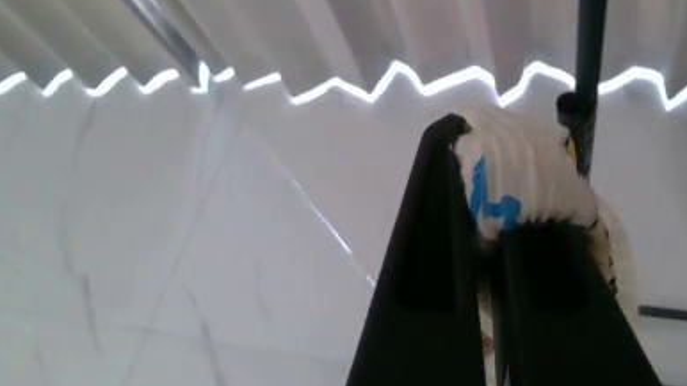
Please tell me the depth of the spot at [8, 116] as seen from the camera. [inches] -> Around 70.9 in.
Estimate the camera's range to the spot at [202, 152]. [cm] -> The depth is 154.6 cm.
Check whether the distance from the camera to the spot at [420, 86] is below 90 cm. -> No
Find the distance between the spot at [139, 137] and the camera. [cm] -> 163.0 cm or so.
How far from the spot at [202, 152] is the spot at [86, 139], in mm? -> About 370 mm, straight-line.
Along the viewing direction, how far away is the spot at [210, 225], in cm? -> Roughly 143.4 cm.
